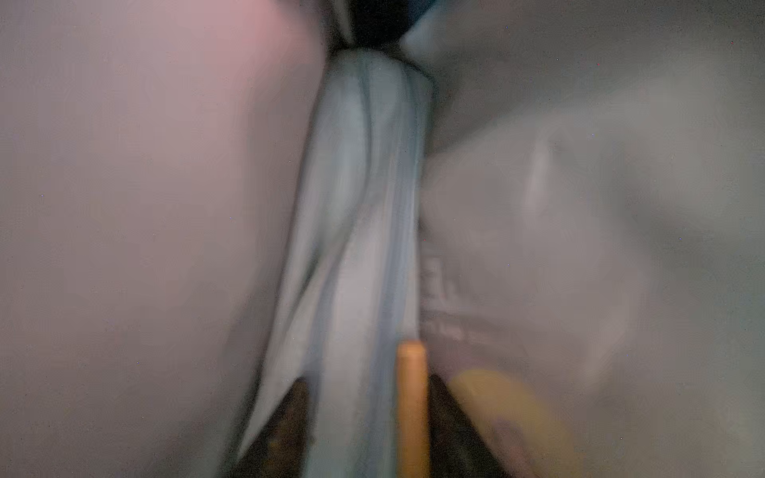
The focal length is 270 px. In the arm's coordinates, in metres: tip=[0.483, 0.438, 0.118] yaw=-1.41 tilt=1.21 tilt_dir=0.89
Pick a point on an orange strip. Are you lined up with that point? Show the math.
Orange strip: at (411, 405)
Where the gripper would land if it went straight down: (365, 390)
Offset right in the picture: about 0.018 m
Offset up in the picture: about -0.002 m
Picture right, in the arm's axes = (cos(yaw), sin(yaw)) = (cos(-1.41), sin(-1.41)) = (0.160, -0.987)
Picture up, in the arm's axes = (-sin(yaw), cos(yaw)) = (0.987, 0.160)
Move = offset right * picture right + offset up * picture up = 0.018 * (0.160, -0.987) + (-0.002) * (0.987, 0.160) = (0.001, -0.018) m
Target = tip + move = (0.483, 0.438) + (0.001, -0.018) = (0.484, 0.420) m
Distance to move = sqrt(0.001^2 + (-0.018)^2) = 0.018 m
Lined up (within 0.02 m)? 0.018 < 0.02, so yes
